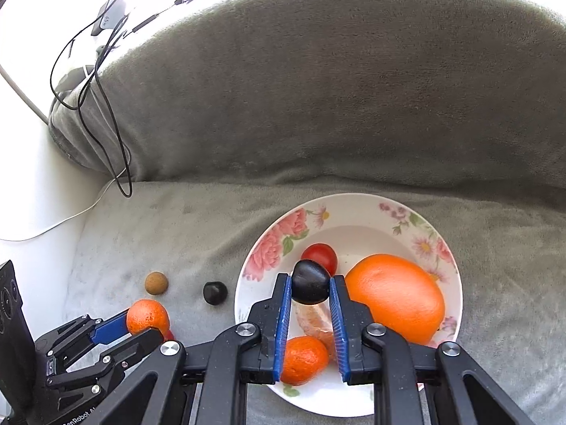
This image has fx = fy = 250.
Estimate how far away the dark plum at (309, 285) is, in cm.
12.8
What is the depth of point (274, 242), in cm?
21.4
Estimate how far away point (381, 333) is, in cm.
7.6
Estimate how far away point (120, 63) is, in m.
0.15
